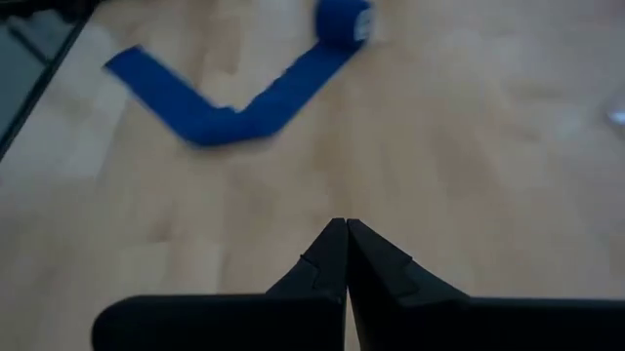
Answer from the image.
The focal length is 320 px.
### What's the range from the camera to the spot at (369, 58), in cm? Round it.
35 cm

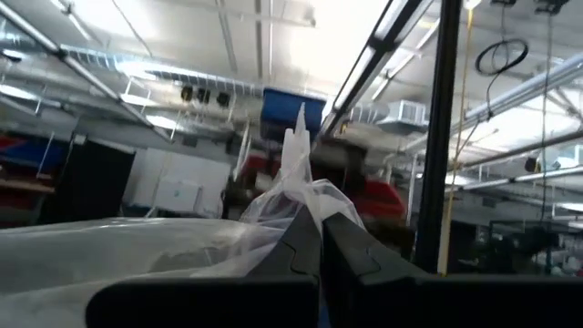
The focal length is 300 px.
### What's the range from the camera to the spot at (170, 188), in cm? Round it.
478 cm

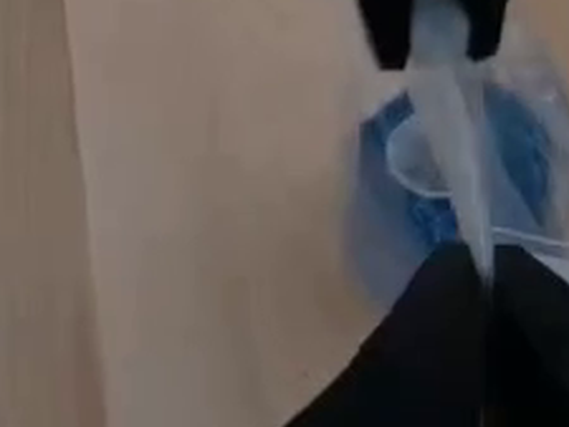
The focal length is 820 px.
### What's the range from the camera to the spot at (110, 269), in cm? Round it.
26 cm

